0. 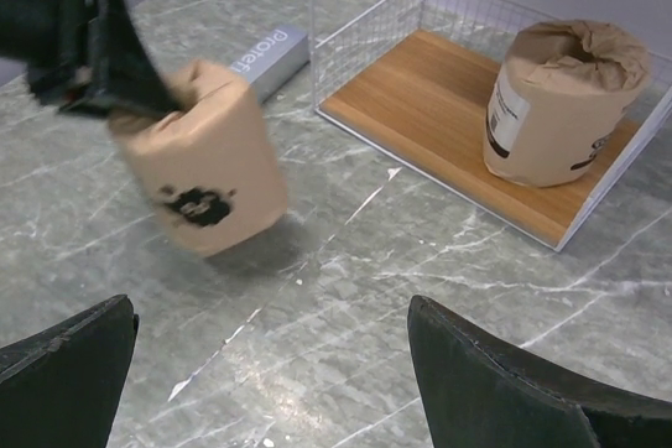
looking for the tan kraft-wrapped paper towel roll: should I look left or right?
Right.

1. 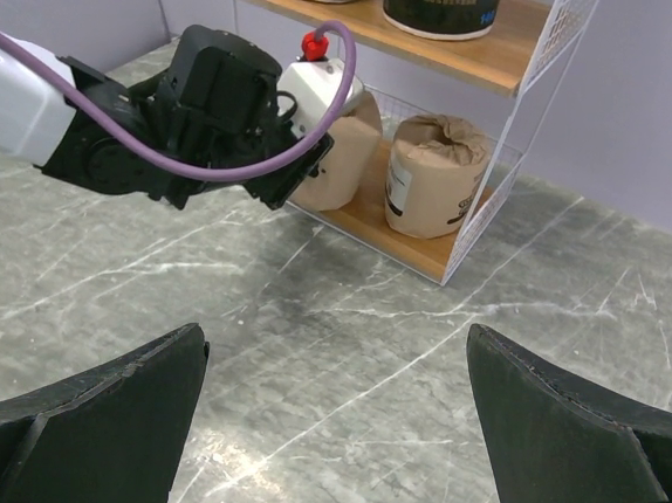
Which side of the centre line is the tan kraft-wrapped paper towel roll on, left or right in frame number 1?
Right.

